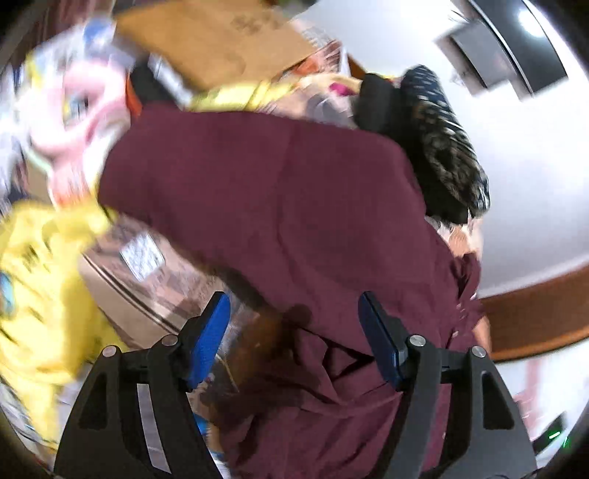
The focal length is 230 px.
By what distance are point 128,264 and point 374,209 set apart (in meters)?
0.183

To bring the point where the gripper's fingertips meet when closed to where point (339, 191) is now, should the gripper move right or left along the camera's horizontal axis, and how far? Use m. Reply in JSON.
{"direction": "right", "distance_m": 0.033}

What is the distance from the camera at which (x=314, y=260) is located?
0.498 ft

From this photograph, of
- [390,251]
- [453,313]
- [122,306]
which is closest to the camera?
[122,306]

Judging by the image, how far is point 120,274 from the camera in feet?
0.385

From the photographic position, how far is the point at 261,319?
15.9 centimetres

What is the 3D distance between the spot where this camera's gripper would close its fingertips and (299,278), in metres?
0.017

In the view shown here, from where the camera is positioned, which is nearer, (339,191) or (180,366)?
(180,366)

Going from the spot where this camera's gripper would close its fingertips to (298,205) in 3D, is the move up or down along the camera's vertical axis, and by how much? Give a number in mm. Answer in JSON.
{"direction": "up", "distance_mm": 57}

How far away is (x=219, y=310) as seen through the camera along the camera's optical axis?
0.096 meters

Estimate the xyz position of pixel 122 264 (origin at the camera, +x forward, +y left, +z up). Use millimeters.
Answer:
(120, 118, -19)

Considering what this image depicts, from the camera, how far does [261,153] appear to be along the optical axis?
0.158 meters

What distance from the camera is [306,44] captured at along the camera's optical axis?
0.497 m

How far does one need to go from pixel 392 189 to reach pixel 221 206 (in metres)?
0.132

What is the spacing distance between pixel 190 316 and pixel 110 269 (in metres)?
0.067

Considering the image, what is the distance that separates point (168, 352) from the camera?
0.061 meters

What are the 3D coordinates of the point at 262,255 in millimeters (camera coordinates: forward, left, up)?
(142, 21, -12)

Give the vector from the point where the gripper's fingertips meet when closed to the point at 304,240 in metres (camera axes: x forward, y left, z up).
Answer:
(0.022, -0.006, 0.033)

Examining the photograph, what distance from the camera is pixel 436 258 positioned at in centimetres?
28.5

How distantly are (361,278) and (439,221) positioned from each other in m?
0.294

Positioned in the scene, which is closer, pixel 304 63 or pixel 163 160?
pixel 163 160

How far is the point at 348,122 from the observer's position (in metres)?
0.235

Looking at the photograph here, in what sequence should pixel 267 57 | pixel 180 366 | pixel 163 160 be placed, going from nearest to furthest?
pixel 180 366
pixel 163 160
pixel 267 57

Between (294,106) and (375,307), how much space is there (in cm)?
19.7

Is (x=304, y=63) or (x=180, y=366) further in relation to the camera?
(x=304, y=63)

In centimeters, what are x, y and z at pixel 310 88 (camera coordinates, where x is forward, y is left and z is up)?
(21.7, -1.8, 16.8)

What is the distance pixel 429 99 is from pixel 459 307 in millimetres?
334
